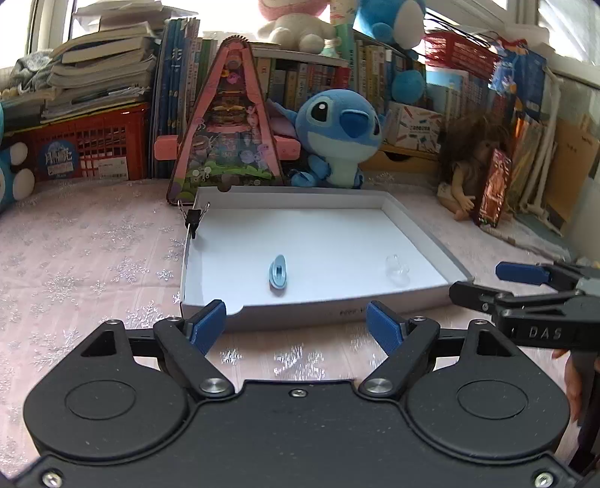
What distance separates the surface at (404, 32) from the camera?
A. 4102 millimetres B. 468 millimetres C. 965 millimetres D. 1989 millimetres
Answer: B. 468 millimetres
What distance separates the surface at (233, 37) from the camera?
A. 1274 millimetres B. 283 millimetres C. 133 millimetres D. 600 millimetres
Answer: B. 283 millimetres
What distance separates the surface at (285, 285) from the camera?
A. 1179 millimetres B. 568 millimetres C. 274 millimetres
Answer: C. 274 millimetres
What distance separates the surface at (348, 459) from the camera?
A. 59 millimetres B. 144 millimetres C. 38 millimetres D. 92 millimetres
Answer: C. 38 millimetres
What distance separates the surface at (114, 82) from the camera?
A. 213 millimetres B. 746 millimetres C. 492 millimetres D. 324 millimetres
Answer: D. 324 millimetres
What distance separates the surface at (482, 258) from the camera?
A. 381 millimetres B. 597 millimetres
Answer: A. 381 millimetres
